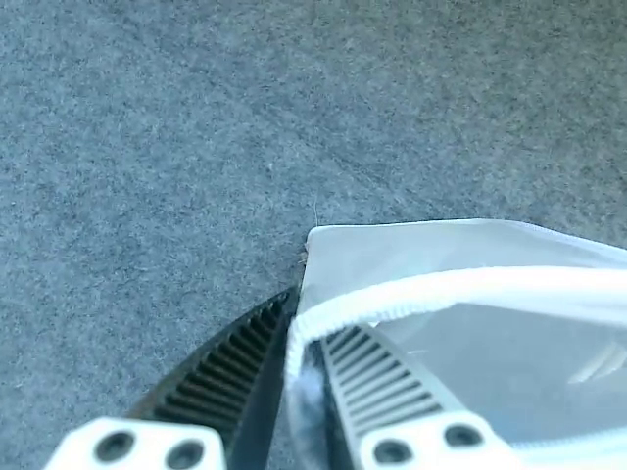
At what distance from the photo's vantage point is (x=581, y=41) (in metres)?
0.28

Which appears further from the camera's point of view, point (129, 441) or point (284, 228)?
point (284, 228)

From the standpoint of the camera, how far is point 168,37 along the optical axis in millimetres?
265

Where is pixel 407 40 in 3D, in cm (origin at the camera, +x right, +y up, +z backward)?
(5.7, 12.1, -27.4)

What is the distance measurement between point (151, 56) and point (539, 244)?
24.5cm

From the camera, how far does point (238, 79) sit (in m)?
0.26

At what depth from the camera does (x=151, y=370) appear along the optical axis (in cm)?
23.3

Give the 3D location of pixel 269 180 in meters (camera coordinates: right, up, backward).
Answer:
(-0.026, 0.032, -0.254)

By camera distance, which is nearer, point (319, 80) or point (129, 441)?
point (129, 441)

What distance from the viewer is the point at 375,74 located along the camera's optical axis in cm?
26.9

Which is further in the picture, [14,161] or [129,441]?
[14,161]

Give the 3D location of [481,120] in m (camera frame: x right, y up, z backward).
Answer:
(0.101, 0.069, -0.267)

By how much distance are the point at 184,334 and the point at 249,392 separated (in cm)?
15.3

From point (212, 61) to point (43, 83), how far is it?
9.7 centimetres

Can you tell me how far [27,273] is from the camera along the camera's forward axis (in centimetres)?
23.8

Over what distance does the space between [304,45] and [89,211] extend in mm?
158

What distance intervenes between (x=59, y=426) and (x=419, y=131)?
0.25 metres

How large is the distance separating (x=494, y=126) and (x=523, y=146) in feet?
0.07

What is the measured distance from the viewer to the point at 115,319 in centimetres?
23.6

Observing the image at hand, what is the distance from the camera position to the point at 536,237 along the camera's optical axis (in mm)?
249

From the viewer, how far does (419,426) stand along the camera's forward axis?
0.08 m
